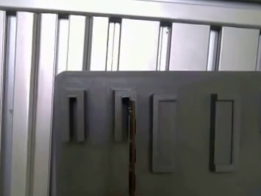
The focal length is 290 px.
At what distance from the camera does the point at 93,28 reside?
0.730 feet

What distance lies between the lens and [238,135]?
220 mm

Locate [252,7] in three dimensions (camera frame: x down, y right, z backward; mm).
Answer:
(-71, 94, -238)

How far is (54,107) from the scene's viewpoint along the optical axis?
21.7cm

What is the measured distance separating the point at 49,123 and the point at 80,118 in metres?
0.032

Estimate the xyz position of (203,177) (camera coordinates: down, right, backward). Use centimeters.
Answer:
(6.1, 5.6, -22.4)

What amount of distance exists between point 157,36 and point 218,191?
129 mm

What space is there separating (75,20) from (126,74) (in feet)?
0.185

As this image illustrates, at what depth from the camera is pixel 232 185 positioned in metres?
0.227

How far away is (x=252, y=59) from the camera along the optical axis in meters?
0.235

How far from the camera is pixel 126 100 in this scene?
207 millimetres

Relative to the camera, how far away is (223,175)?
226 mm

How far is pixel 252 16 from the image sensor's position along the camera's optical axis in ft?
0.774

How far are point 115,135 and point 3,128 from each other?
8.8 cm

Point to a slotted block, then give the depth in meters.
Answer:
[125, 115], 0.210 meters
